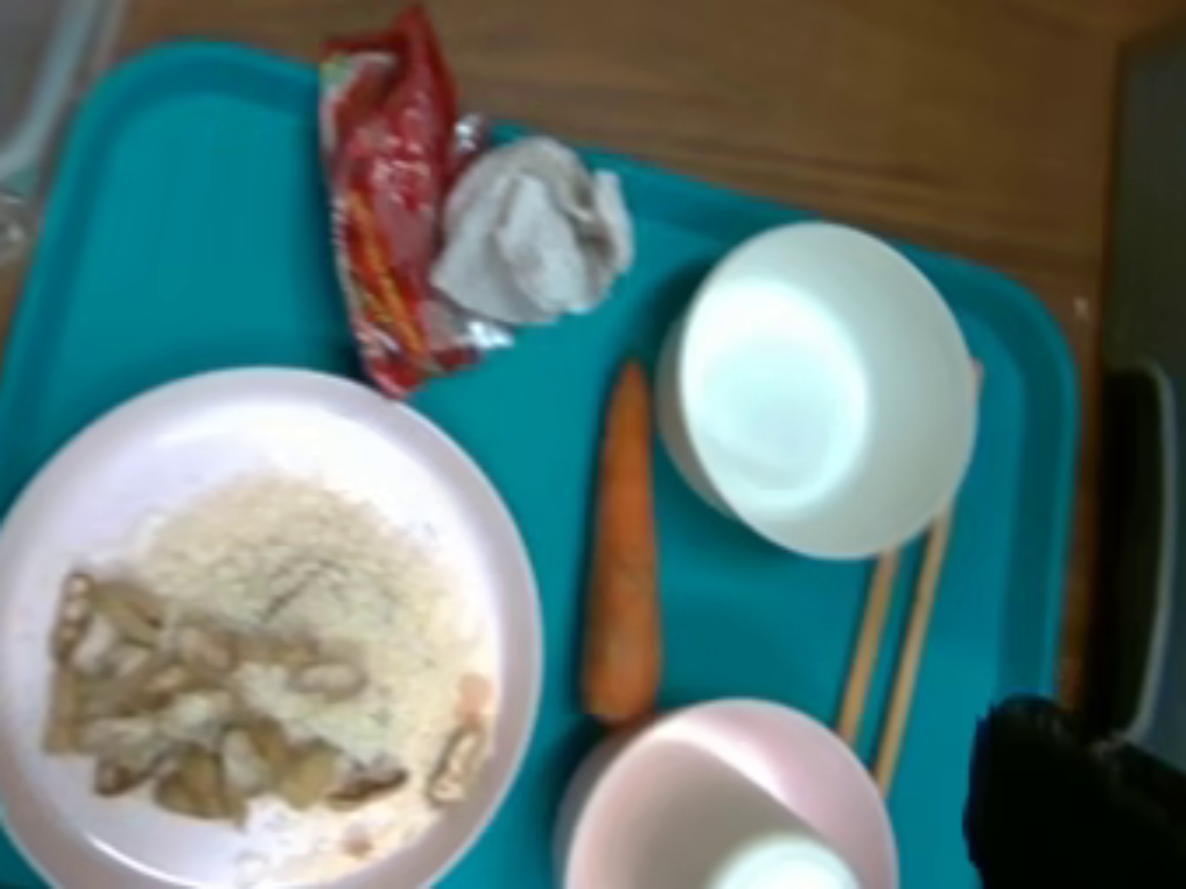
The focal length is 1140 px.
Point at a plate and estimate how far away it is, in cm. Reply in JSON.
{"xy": [162, 876], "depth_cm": 36.2}
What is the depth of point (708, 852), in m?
0.345
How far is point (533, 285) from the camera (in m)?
0.376
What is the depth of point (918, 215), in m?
0.484
